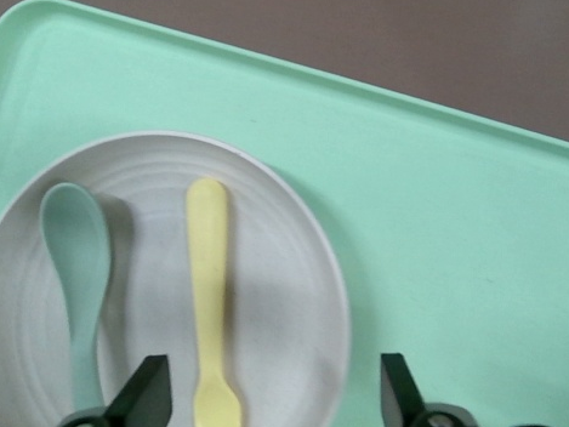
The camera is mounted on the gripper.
point (460, 119) camera distance ... 239 mm
point (174, 3) depth estimate ... 274 mm
point (484, 63) depth from viewpoint ... 246 mm
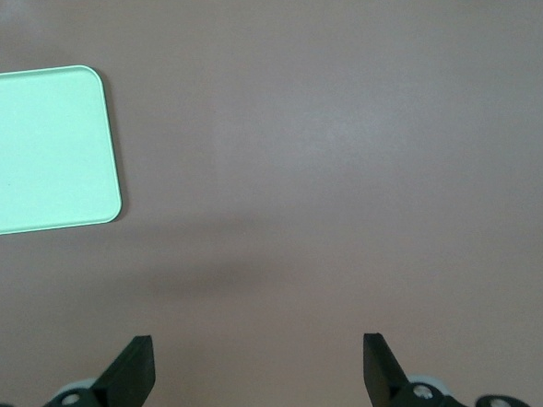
point (339, 150) camera distance ... 615 mm
point (35, 40) depth estimate ... 607 mm
point (472, 55) depth from viewpoint ... 595 mm
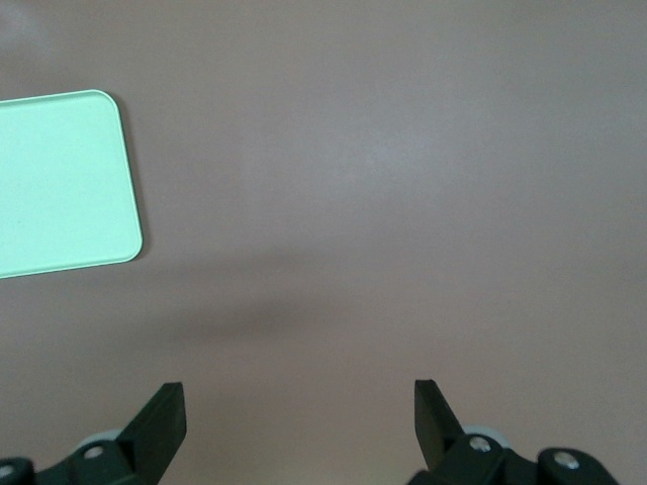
point (300, 130) camera distance ... 607 mm
point (492, 169) depth estimate ... 616 mm
point (93, 33) depth from viewpoint ... 585 mm
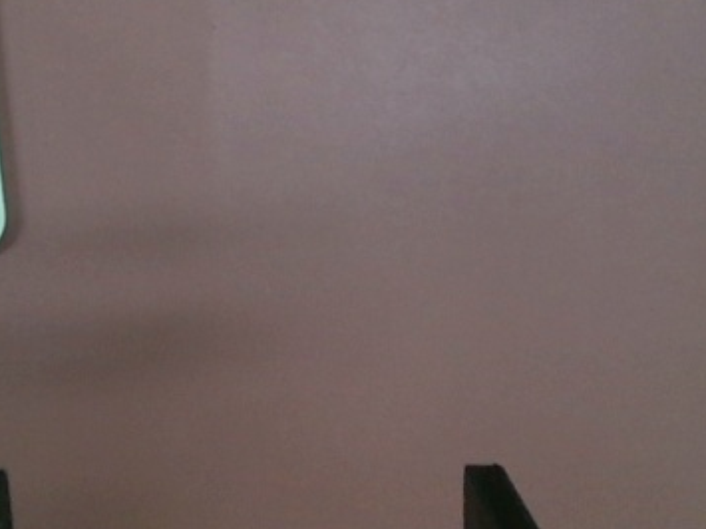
point (526, 428) camera distance ... 667 mm
point (52, 490) depth estimate ... 643 mm
point (494, 60) depth from viewpoint ... 611 mm
